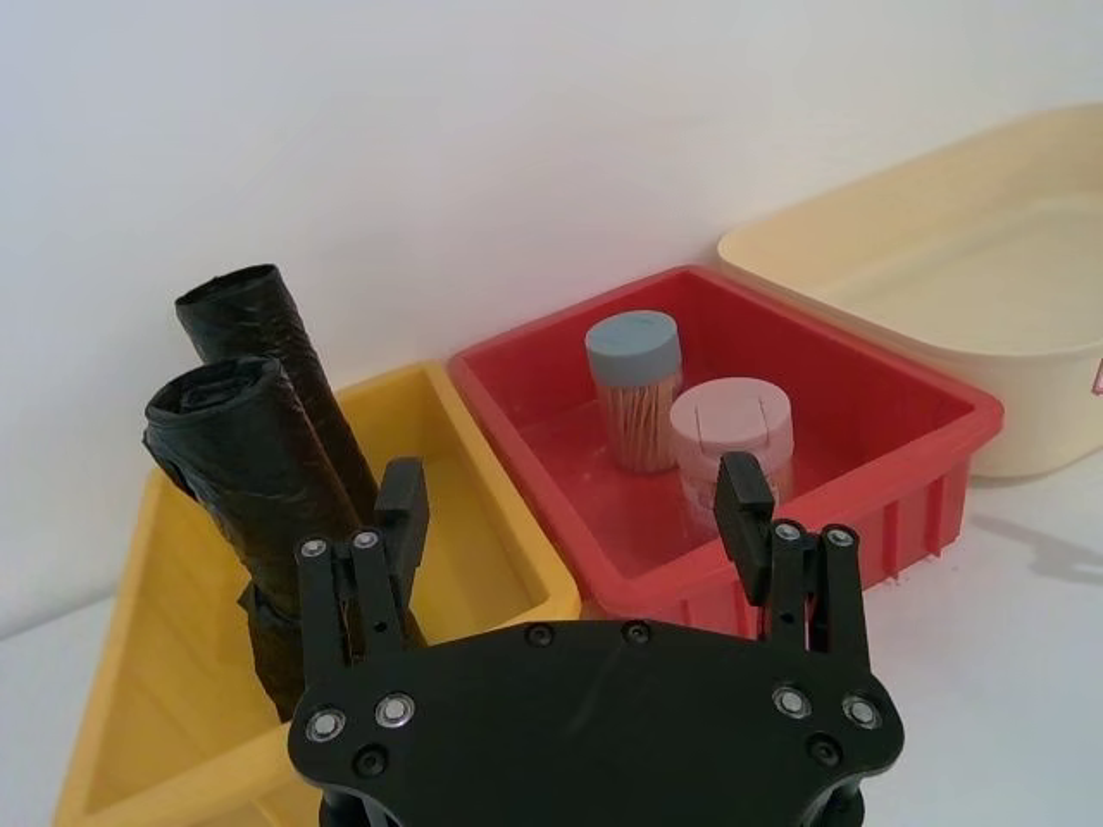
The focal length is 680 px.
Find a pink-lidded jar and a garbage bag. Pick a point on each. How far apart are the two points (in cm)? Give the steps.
Pink-lidded jar: at (726, 414), depth ≈ 28.7 cm
Garbage bag: at (243, 314), depth ≈ 30.5 cm
Offset across the image ≈ 21.7 cm
Depth offset = 30.5 - 28.7 = 1.8 cm
Straight-line distance = √(offset across the image² + depth offset²) = √(21.7² + 1.8²) = 21.8 cm
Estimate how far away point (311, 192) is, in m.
0.356
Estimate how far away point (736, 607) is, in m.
0.252
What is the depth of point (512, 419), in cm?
44.8
